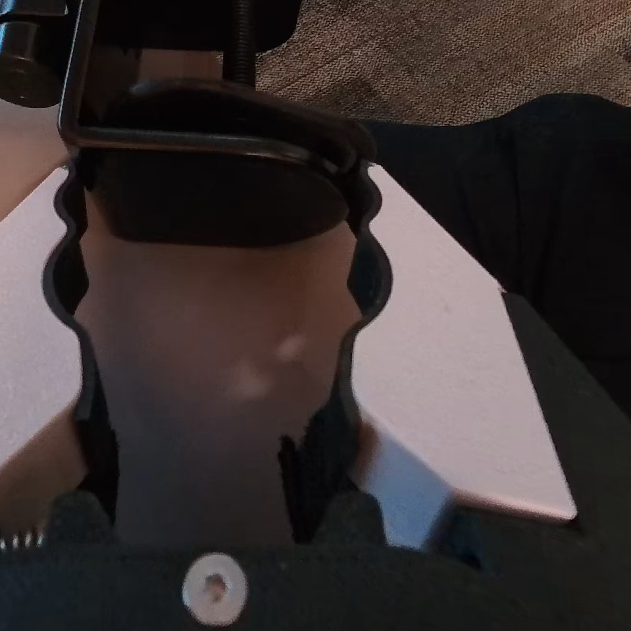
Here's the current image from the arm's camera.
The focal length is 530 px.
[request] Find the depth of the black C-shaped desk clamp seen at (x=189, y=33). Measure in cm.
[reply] 16.1 centimetres
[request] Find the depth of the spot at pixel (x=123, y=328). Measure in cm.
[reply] 15.7 centimetres
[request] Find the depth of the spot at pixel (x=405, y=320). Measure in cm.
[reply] 8.9 centimetres
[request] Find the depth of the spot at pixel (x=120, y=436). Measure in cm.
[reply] 15.2 centimetres
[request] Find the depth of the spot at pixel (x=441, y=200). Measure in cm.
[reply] 41.2 centimetres
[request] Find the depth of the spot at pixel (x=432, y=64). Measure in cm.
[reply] 110.9 centimetres
